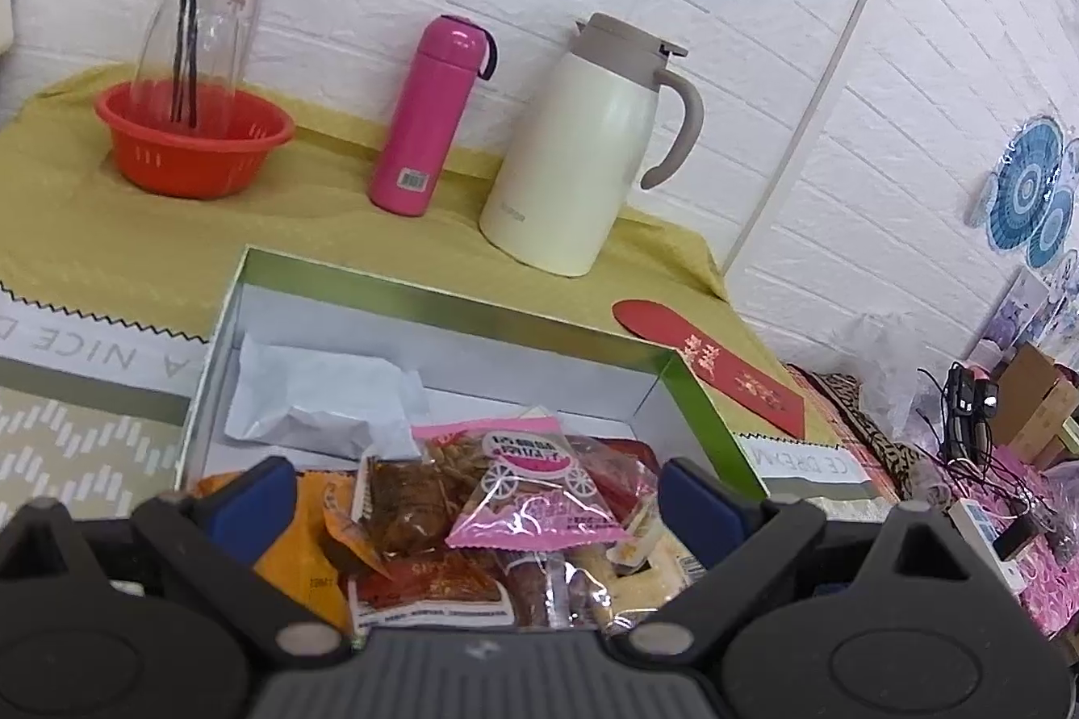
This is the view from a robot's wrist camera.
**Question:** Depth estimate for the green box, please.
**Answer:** Its depth is about 33.5 cm.

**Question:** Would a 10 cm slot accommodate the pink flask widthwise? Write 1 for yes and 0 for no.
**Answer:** 1

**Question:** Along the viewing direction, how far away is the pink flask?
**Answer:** About 54.6 cm.

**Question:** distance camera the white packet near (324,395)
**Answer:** Approximately 28.8 cm.

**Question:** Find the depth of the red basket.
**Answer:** I'd say 40.1 cm.

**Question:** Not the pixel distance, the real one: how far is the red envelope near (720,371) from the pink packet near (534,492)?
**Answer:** Close to 37.1 cm.

